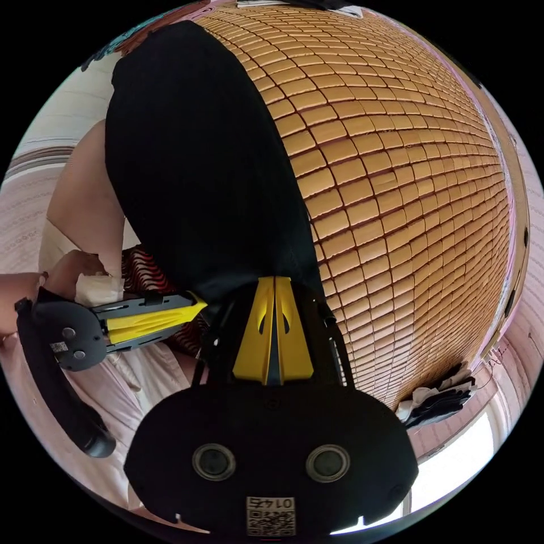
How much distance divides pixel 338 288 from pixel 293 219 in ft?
0.379

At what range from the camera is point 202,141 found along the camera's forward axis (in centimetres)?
11.9

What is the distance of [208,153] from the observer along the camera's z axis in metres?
0.125

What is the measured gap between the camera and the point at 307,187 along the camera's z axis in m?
0.163

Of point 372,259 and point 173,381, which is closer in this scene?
point 372,259

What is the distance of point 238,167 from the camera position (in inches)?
5.27

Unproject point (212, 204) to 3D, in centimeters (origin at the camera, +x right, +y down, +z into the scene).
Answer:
(-6.3, -7.7, 15.0)

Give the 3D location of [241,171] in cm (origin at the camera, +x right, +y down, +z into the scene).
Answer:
(-3.1, -10.5, 13.6)

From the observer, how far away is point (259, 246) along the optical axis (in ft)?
0.552

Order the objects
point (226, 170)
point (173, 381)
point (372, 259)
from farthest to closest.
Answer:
point (173, 381) → point (372, 259) → point (226, 170)

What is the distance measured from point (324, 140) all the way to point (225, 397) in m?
0.234

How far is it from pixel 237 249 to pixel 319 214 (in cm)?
10.4

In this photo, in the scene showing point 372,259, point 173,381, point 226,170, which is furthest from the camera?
point 173,381

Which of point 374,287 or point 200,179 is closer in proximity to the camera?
point 200,179

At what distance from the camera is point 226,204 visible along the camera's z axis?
150mm

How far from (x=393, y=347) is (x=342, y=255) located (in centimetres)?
23.0

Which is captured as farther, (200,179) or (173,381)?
(173,381)

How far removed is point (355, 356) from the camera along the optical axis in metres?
0.259

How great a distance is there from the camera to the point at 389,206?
0.535 feet

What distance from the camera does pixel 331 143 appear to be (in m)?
0.139

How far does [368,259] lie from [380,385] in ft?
1.144

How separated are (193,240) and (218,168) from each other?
8.3 centimetres

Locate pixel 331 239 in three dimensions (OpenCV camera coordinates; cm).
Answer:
(7.3, -4.7, 18.7)
